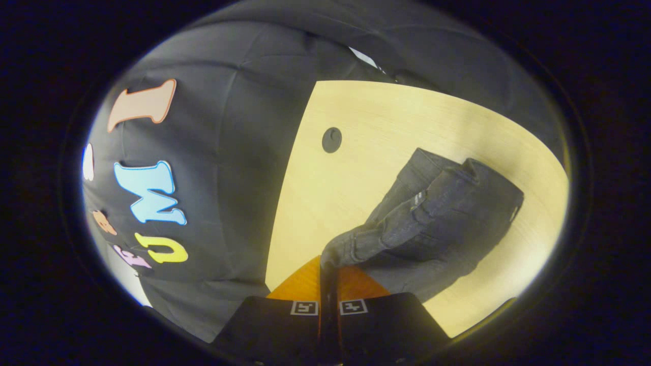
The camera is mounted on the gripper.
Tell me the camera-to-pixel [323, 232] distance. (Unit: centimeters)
33.9
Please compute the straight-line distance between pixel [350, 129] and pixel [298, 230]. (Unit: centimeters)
31.2
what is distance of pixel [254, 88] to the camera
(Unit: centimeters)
35.0
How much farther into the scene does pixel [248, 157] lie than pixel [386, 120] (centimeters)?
25.0
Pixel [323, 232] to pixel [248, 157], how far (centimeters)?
34.9
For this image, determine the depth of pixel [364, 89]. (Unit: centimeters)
24.0
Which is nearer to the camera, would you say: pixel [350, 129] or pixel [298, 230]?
pixel [350, 129]
